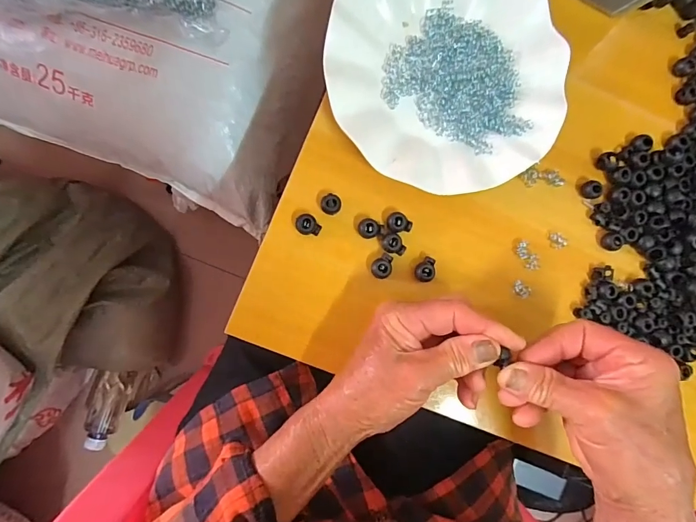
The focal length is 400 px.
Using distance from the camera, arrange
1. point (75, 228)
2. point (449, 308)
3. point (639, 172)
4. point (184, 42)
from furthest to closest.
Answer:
point (75, 228) > point (184, 42) > point (639, 172) > point (449, 308)

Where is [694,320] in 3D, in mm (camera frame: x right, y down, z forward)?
(279, 48, 324)

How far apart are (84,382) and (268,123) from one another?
60.0 centimetres

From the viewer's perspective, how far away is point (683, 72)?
1.124 ft

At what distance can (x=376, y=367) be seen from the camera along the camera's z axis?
25.6 cm

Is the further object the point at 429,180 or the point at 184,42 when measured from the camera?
the point at 184,42

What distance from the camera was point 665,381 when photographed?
0.743 feet

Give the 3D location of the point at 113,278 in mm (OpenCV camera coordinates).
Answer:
(-367, 28, 629)

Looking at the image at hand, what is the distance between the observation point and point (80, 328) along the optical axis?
0.630m

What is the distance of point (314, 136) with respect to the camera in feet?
1.004

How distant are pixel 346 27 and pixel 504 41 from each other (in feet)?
0.415

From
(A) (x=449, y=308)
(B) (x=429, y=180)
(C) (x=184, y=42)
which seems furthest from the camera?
(C) (x=184, y=42)

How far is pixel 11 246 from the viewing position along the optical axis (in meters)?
0.597

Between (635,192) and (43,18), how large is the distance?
551mm

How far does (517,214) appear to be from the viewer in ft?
1.072

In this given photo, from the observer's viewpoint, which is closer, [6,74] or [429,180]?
[429,180]

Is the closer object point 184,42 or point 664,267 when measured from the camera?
point 664,267

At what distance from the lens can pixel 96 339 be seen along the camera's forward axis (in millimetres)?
641

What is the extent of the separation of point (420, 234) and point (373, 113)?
100 mm

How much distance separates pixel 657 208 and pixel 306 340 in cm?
30.4

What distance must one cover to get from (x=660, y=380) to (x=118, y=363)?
0.716 metres

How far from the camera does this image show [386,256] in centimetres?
30.9

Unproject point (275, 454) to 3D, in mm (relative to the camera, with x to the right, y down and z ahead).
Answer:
(-49, 132, 273)
